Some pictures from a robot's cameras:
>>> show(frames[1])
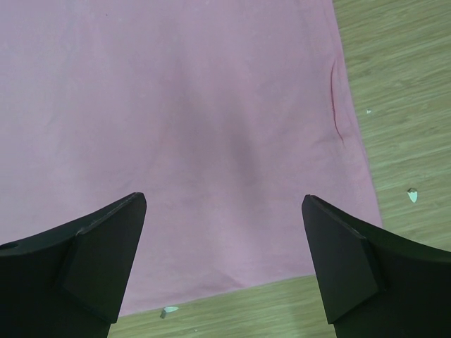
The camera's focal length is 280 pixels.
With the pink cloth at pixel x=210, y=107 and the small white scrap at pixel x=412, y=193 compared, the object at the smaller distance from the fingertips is the pink cloth.
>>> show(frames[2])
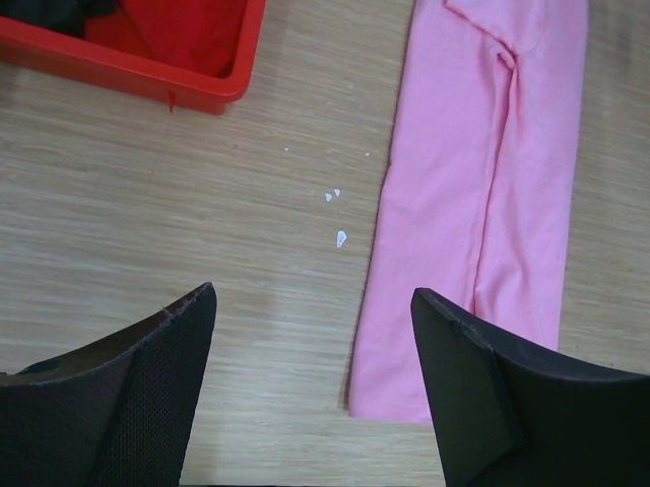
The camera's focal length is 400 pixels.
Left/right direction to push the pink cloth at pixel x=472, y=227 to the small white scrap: left.
